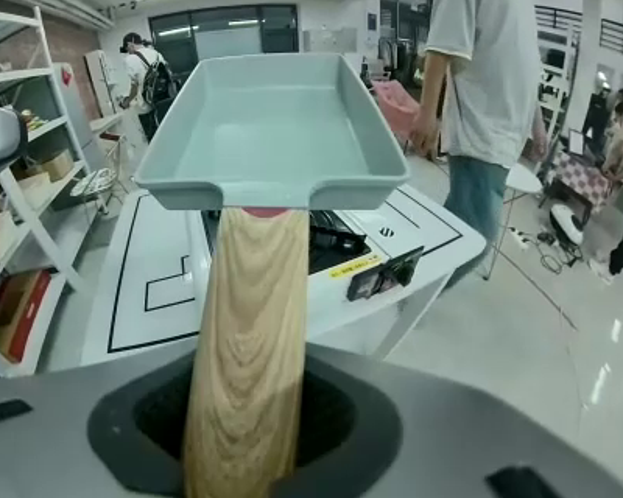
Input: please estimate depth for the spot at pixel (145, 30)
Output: Maybe 2.84 m.
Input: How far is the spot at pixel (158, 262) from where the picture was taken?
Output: About 0.40 m.
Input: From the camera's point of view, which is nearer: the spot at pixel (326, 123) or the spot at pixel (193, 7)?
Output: The spot at pixel (326, 123) is closer.
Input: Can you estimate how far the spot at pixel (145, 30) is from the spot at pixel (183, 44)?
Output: About 0.90 m, straight-line.
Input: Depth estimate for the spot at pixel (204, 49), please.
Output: Depth: 3.76 m.
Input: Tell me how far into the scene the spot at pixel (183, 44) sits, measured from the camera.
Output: I'd say 3.48 m.
